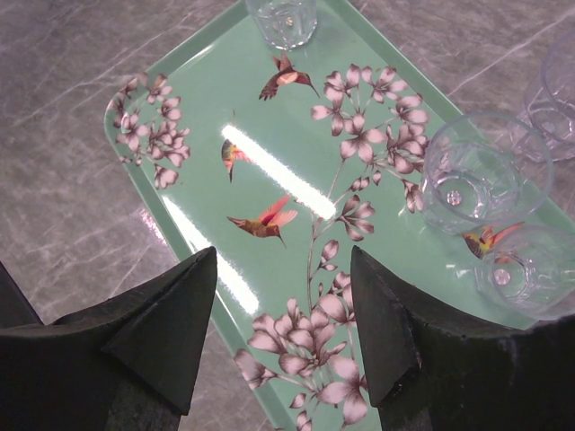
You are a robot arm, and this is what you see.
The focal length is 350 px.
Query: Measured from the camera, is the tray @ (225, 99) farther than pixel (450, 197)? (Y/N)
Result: Y
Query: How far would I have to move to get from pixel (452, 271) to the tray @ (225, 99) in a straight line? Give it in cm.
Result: Straight line: 29.9 cm.
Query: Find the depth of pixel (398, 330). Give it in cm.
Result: Depth: 7.7 cm.
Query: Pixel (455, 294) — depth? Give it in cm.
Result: The camera is 31.0 cm from pixel (455, 294).
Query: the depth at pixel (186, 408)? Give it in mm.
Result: It's about 109 mm away.
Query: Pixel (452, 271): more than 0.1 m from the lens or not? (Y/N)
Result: Y
